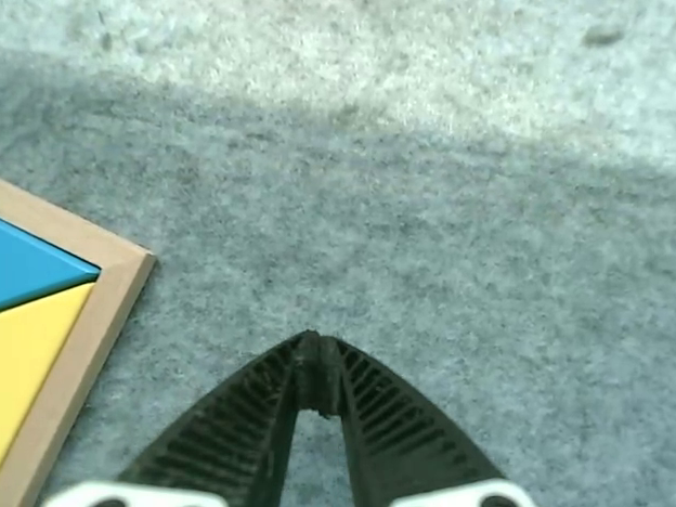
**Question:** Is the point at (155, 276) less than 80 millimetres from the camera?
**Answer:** no

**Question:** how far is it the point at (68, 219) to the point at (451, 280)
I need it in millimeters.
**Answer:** 117

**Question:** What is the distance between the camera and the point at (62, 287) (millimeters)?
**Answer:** 147

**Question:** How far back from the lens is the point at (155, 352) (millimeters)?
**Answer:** 154

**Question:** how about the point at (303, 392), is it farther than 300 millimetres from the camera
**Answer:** no

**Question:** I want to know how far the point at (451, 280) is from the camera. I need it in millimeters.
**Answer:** 151

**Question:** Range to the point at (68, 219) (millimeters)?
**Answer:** 150

